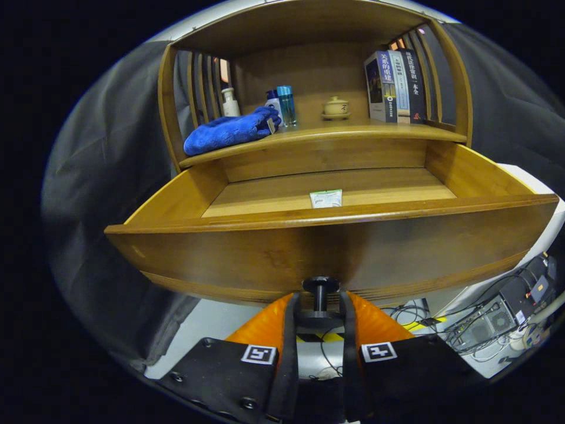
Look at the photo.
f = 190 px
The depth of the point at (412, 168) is 0.35 metres.
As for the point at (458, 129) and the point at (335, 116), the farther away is the point at (335, 116).
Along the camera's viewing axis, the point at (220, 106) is 0.46 metres out.
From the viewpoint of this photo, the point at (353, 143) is 0.36 metres away.
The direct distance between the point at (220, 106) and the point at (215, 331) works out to 0.80 metres.
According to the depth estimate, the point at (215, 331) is 0.50 metres from the camera.
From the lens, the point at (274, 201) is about 0.35 metres away.
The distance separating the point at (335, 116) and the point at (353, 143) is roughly 0.17 metres.
